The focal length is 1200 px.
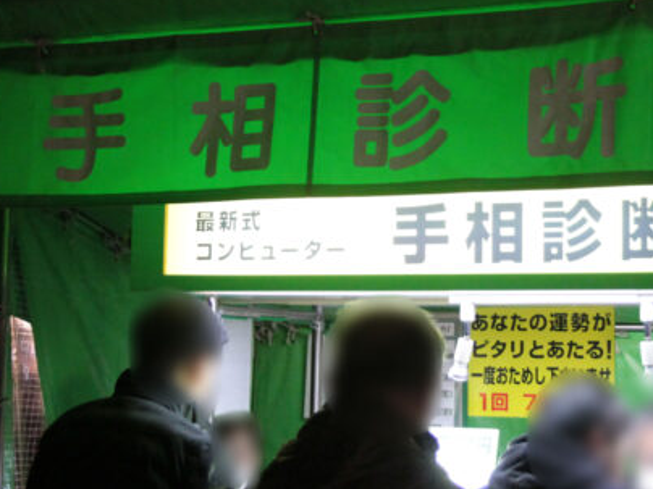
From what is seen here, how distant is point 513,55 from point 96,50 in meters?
1.69

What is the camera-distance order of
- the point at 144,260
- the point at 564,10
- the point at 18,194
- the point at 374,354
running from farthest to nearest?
the point at 144,260 → the point at 18,194 → the point at 564,10 → the point at 374,354

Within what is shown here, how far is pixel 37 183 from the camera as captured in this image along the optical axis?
189 inches

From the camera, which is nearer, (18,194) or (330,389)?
(330,389)

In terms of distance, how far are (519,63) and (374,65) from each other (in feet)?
1.78

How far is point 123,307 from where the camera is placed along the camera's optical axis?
712 cm

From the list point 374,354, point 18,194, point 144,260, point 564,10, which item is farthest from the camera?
point 144,260

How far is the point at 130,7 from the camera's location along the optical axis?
14.7 feet

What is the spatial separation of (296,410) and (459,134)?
4.86 m

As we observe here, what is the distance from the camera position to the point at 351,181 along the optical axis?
428cm

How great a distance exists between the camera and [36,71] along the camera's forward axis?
191 inches

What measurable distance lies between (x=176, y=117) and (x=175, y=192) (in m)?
0.29

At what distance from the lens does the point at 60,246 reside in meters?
6.76

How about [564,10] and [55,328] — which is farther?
[55,328]

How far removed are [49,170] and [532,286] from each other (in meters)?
2.15

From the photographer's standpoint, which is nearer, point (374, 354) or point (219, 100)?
point (374, 354)

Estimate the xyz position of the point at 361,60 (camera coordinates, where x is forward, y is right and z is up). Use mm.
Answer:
(4313, 125, 663)

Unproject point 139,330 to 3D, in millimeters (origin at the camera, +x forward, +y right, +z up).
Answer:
(3774, -575, -263)

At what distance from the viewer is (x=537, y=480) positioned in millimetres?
3586

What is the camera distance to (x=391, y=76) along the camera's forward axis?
168 inches

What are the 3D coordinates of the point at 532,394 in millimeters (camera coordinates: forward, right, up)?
(7185, 1231, -897)

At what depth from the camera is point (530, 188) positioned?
4039 millimetres

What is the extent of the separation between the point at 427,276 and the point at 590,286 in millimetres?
750
